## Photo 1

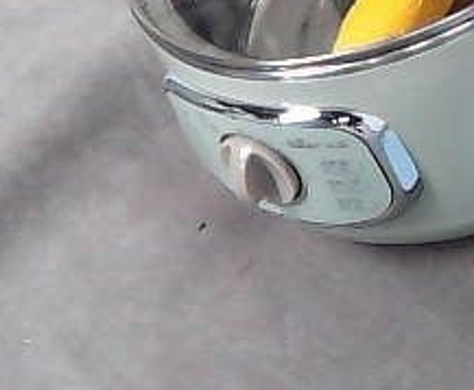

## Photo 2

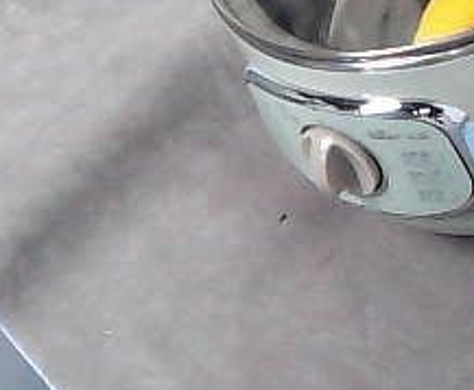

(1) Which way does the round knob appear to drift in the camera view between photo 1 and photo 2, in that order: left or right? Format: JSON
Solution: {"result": "right"}
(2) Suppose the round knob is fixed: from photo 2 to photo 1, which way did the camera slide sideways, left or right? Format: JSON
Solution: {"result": "right"}
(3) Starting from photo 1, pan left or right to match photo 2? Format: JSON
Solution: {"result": "left"}
